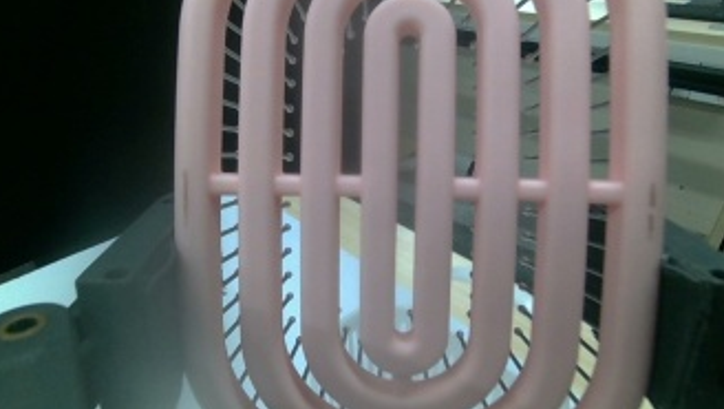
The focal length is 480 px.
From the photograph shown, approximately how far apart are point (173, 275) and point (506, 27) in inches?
2.42

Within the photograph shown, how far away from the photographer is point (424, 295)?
0.07 metres

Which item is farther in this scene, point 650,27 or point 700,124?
point 700,124

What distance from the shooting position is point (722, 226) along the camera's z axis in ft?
4.07

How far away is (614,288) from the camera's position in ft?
0.24

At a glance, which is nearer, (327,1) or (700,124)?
(327,1)

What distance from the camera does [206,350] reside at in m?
0.08

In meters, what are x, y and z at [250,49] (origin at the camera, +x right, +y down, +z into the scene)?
(-0.017, -0.023, 0.071)

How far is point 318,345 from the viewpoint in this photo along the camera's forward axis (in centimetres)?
7.3

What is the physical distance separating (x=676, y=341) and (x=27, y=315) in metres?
0.09

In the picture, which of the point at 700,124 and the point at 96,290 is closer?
the point at 96,290

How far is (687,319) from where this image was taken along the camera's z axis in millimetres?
69

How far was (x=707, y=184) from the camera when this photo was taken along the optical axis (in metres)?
1.22

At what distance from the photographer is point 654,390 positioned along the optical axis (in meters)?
0.07

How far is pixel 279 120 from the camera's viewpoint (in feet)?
0.23

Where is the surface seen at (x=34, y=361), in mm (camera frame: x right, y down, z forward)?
(-38, 18, 55)

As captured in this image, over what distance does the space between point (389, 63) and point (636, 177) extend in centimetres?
3.9

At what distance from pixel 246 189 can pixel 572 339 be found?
5.2 centimetres

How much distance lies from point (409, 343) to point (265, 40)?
0.162 ft

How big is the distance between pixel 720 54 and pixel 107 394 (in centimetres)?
131.7

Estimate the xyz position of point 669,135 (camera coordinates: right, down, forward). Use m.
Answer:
(0.770, -0.173, 1.215)
